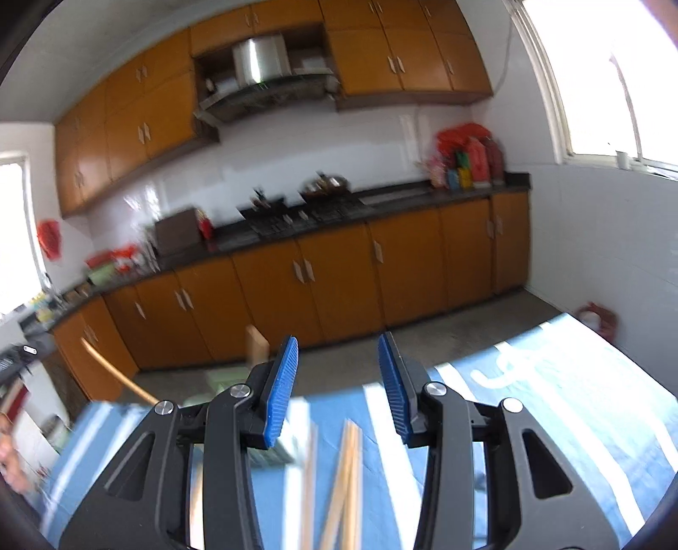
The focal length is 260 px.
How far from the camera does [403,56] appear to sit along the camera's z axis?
1.224 meters

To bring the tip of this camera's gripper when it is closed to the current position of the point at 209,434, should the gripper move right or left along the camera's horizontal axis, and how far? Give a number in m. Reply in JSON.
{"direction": "left", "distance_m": 0.038}

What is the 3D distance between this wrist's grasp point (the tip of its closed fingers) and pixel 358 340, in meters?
1.558

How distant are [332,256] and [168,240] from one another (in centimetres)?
137.4

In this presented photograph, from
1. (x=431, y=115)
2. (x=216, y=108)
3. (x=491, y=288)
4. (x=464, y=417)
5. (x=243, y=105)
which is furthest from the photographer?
(x=431, y=115)

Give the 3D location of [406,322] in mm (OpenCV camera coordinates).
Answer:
(450, 318, 1680)

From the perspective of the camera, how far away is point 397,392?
8.2cm

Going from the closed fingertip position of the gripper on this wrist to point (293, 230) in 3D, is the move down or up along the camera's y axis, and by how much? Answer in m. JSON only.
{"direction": "up", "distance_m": 0.274}

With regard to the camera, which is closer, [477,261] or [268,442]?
[268,442]

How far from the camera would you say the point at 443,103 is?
1.607 m

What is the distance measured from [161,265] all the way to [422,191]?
75.46 inches

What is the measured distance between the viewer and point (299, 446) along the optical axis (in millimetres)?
327

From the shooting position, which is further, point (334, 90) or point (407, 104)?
point (407, 104)

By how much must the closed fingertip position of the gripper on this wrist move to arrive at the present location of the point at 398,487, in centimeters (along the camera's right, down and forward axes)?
(7.3, 22.8, 11.0)

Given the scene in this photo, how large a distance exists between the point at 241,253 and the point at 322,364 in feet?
2.589

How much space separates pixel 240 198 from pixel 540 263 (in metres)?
2.230

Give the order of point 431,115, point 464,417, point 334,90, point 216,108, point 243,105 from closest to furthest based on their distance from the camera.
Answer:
point 464,417, point 216,108, point 243,105, point 334,90, point 431,115

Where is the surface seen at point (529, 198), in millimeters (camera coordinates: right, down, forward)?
(1312, -523, 1388)

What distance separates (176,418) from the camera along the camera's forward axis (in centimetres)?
6.2

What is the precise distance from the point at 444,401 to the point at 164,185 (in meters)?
2.309

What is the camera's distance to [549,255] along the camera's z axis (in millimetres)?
1322

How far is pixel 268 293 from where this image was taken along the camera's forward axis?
144.6 centimetres

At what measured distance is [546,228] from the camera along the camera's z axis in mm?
1306

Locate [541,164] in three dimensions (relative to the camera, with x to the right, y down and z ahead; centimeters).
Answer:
(128.7, -70.2, 117.8)

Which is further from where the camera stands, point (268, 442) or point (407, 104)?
point (407, 104)

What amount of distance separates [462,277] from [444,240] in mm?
290

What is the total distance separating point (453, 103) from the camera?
1605 millimetres
